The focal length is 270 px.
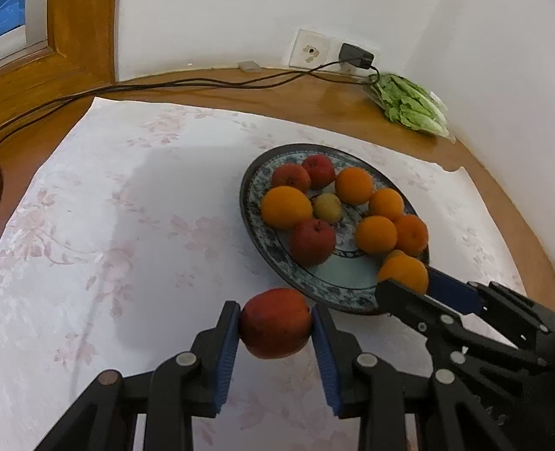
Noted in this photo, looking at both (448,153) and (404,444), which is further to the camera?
(448,153)

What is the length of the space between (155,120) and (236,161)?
0.115 metres

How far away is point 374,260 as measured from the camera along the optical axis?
0.207 meters

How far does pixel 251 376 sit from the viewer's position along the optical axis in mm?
134

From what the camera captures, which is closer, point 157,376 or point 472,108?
point 157,376

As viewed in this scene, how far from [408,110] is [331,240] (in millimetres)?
430

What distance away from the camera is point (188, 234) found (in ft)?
0.594

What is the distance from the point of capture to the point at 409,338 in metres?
0.177

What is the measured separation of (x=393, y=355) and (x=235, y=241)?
0.145m

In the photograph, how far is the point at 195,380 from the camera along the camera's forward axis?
69 mm

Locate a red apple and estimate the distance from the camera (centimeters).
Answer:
[276,322], 10.3 centimeters

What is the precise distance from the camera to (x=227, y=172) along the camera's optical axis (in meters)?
0.233

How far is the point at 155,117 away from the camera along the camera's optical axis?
0.865 feet

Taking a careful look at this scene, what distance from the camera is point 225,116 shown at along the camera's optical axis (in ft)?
0.984

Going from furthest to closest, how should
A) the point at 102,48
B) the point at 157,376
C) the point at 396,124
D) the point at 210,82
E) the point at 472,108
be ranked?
the point at 472,108 → the point at 396,124 → the point at 210,82 → the point at 102,48 → the point at 157,376

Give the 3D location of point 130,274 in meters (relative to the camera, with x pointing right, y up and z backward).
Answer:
(-0.095, -0.031, -0.150)

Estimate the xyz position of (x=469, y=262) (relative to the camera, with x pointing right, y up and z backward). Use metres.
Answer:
(0.230, -0.040, -0.252)

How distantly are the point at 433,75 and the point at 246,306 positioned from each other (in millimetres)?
803
